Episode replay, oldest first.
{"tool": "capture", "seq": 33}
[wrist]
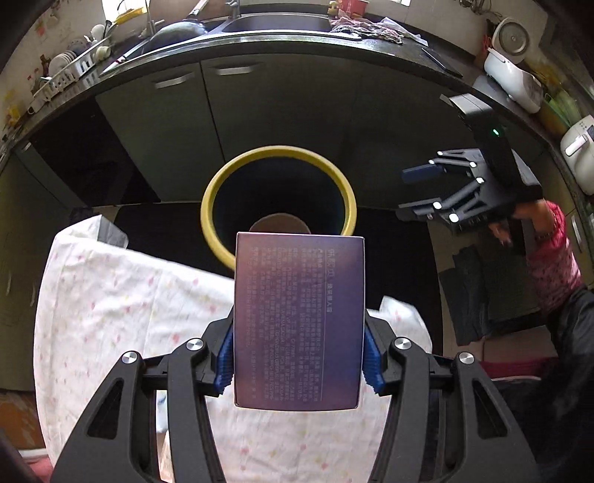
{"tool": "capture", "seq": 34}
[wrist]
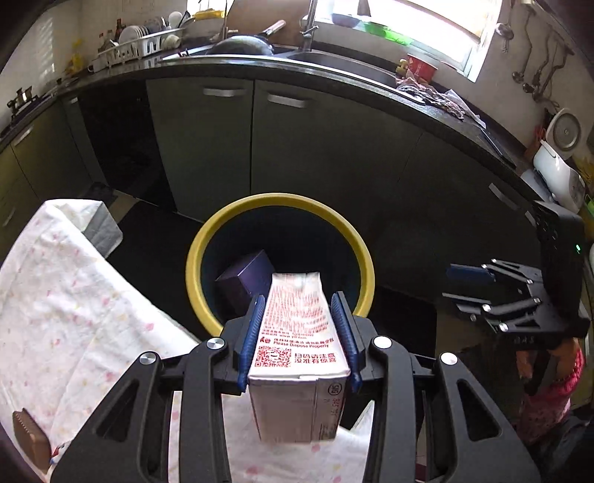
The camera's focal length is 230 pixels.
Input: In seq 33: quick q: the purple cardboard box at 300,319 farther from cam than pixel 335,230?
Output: no
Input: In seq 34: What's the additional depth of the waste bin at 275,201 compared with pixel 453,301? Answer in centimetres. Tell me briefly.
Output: It's 17.3cm farther away.
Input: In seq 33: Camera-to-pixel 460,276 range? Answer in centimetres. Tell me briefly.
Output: It's about 96.7cm away.
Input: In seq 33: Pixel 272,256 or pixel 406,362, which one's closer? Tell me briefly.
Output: It's pixel 406,362.
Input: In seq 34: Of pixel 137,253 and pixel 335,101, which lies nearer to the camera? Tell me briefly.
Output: Closer: pixel 335,101
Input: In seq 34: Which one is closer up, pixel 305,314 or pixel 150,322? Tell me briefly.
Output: Pixel 305,314 is nearer.
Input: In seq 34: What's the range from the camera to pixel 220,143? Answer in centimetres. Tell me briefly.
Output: Pixel 220,143 sits about 60.9cm away.
